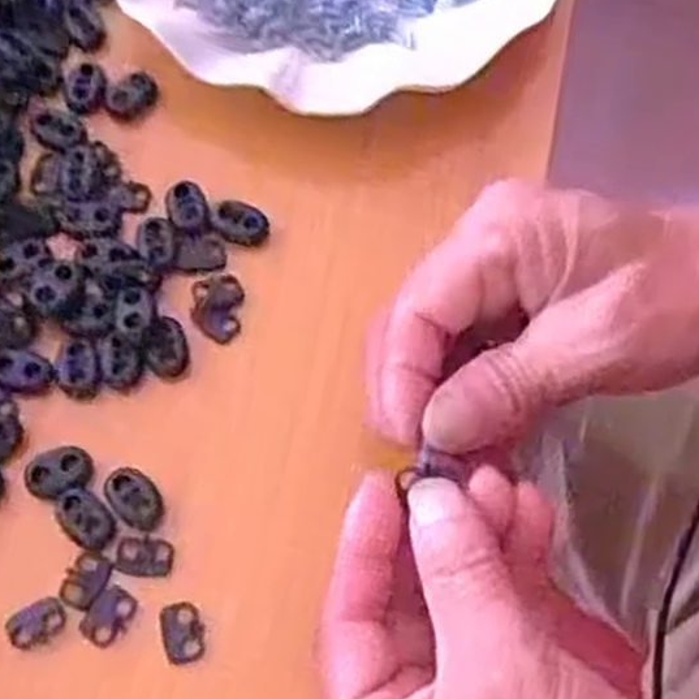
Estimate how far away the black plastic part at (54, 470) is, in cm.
34.1
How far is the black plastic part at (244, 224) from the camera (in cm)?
37.5
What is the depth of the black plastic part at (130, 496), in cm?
33.7
